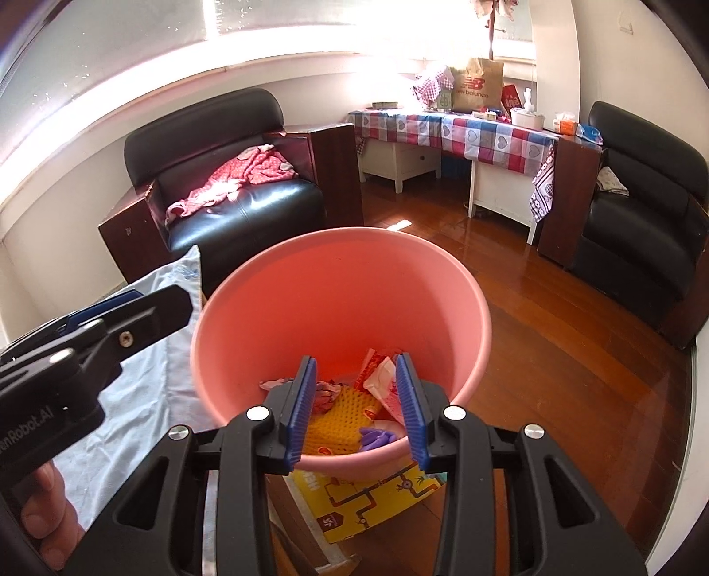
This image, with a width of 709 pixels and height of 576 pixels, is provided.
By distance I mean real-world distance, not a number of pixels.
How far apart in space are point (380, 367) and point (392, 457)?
176 millimetres

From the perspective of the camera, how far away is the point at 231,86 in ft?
3.234

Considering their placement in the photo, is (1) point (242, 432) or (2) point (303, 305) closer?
(1) point (242, 432)

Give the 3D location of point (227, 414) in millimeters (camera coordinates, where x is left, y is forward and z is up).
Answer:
(81, 145, -77)

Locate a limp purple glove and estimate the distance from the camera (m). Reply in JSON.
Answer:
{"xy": [377, 436], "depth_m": 0.187}

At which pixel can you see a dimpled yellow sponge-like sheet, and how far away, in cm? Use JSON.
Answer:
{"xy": [335, 419], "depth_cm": 26.9}

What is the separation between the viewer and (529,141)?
0.803m

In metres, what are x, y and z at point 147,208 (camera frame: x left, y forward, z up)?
(0.587, 0.575, 0.233)

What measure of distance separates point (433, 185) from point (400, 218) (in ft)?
1.797

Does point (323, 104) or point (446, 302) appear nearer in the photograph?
point (446, 302)

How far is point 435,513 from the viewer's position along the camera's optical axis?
10.39 inches

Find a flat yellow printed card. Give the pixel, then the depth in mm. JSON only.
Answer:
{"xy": [377, 496], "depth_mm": 267}

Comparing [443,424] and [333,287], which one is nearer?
[443,424]

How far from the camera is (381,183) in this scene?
179.3 cm

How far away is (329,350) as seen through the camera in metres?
0.318

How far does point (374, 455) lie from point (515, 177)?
1.248 metres

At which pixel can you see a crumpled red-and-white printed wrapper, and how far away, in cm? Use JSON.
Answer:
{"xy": [383, 380], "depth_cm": 28.3}

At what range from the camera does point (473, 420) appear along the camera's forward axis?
71mm

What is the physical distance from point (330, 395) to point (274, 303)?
11.8 cm

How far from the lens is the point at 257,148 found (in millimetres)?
1028

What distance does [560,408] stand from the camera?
1.732ft
